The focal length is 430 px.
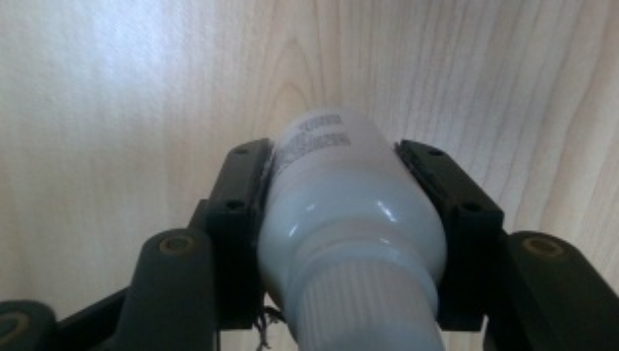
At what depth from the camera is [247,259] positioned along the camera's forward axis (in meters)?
0.078

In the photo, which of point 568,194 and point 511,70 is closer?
point 511,70

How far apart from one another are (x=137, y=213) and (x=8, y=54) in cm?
7.4

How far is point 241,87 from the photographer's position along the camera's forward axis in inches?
6.09

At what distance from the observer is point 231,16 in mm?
144

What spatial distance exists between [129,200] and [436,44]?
13.2 cm

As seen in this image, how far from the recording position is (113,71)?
148 mm

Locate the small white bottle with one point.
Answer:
[347, 247]

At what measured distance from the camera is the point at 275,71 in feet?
0.503

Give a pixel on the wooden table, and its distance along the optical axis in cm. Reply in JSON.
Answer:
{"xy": [121, 70], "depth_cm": 14.8}

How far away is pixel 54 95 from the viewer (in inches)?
5.89

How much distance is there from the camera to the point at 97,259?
0.181 metres

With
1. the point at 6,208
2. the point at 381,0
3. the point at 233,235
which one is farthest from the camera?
the point at 6,208

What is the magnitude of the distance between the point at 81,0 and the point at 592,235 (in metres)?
0.227

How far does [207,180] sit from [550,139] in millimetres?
138

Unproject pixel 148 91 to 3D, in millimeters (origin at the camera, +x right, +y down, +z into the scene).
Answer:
(-58, -30, 152)

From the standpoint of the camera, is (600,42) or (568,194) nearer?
(600,42)

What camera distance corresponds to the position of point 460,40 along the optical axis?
0.506 ft

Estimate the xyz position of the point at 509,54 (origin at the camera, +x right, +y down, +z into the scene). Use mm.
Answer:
(73, -45, 158)
